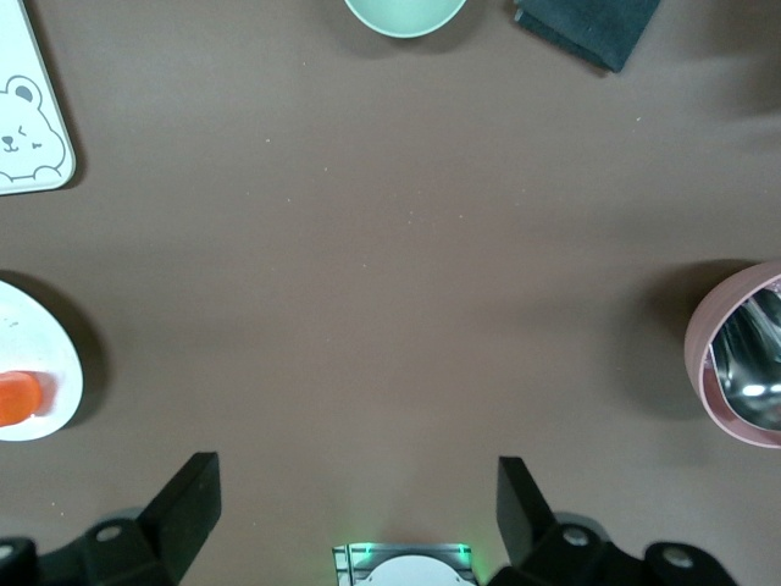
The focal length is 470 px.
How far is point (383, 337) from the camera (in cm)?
55.6
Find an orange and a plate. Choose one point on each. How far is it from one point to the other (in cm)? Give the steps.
Orange: pixel (20, 390), depth ≈ 55.8 cm
Plate: pixel (37, 347), depth ≈ 57.7 cm
Gap across the image ≈ 4.9 cm
Depth gap = 57.7 - 55.8 = 1.9 cm
Straight-line distance = √(gap across the image² + depth gap²) = √(4.9² + 1.9²) = 5.3 cm
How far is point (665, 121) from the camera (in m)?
0.46
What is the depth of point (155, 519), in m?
0.11
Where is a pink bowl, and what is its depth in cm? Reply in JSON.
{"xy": [741, 286], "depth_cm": 44.1}
